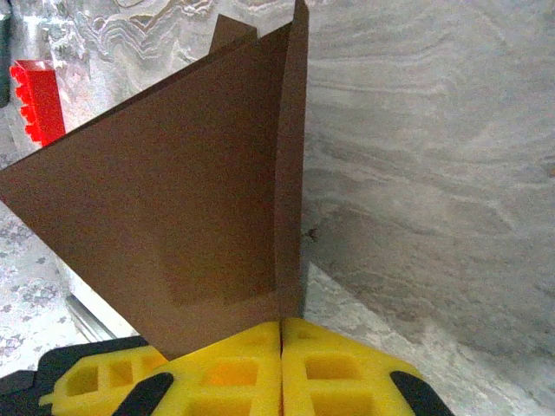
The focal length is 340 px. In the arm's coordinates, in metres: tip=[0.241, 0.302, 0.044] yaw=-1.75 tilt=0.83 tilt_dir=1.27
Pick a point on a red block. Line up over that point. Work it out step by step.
Red block: pixel (35, 75)
Spot straight below the gripper: (344, 295)
Gap right in the picture ≈ -0.277 m
Gap up in the picture ≈ 0.075 m
Picture right, in the arm's axes = (cos(yaw), sin(yaw)) = (cos(-1.75), sin(-1.75)) = (-0.178, -0.984)
Picture up, in the arm's axes = (-sin(yaw), cos(yaw)) = (0.984, -0.178)
Move = gap right × picture right + gap up × picture up = -0.277 × (-0.178, -0.984) + 0.075 × (0.984, -0.178) = (0.123, 0.259) m
New position = tip + move = (0.241, 0.302) + (0.123, 0.259) = (0.364, 0.561) m
Length of the move = √(0.123² + 0.259²) = 0.287 m
Lined up before moving (within 0.02 m)? 0.287 ≥ 0.02, so no
